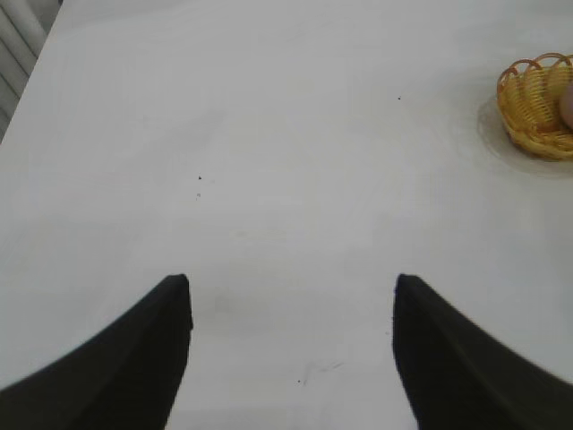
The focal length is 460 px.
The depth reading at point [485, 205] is 39.8 cm.
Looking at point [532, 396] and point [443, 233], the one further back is point [443, 233].
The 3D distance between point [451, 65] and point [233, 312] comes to 35.5 cm.
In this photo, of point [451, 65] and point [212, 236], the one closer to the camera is point [212, 236].
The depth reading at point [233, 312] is 34.5 cm.
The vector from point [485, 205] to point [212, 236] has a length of 23.3 cm.
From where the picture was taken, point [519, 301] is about 34.6 cm away.
